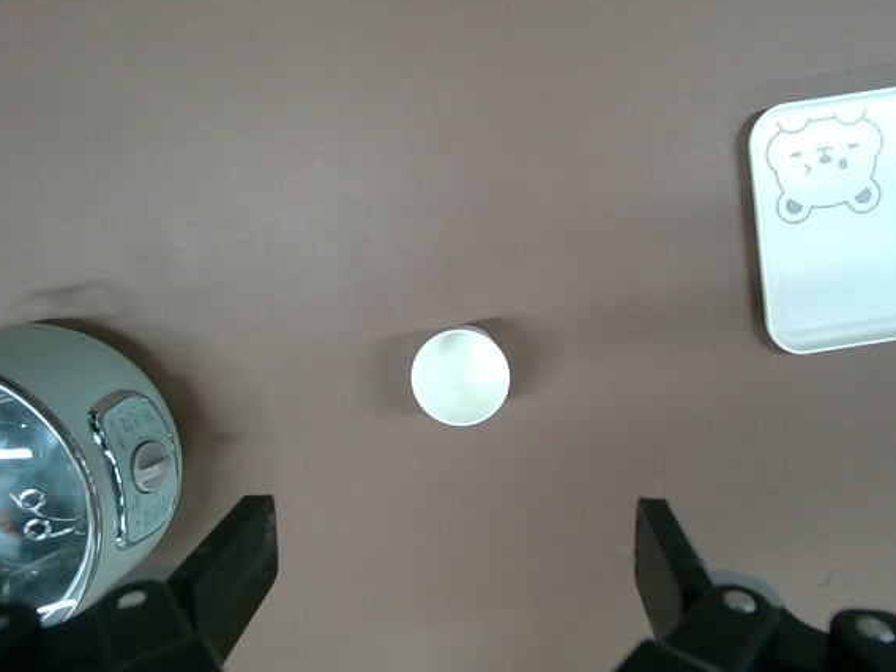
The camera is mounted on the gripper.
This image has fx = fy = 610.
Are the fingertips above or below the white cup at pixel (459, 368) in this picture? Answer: below
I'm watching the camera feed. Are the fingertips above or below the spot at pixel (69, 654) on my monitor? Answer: above
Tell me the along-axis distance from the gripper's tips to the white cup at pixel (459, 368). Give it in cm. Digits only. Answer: 31.3
